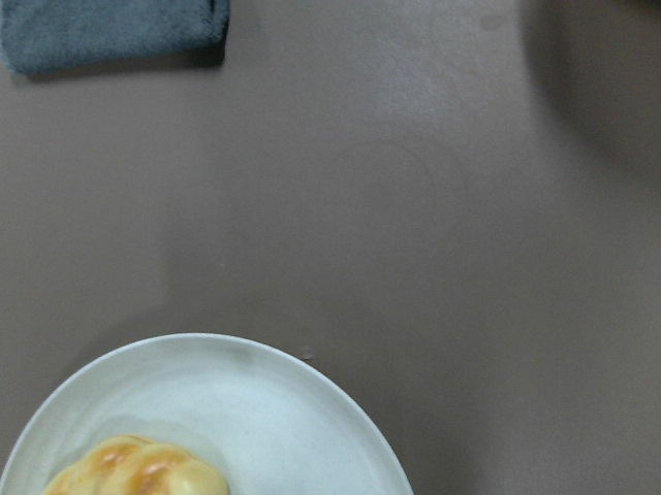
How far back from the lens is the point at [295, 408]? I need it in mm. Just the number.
225

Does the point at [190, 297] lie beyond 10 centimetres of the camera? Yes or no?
Yes

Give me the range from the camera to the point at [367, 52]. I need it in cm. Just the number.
24.0

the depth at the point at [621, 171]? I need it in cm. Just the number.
22.1

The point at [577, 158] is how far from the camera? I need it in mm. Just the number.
224

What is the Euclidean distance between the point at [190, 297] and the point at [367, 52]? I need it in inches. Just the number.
6.0

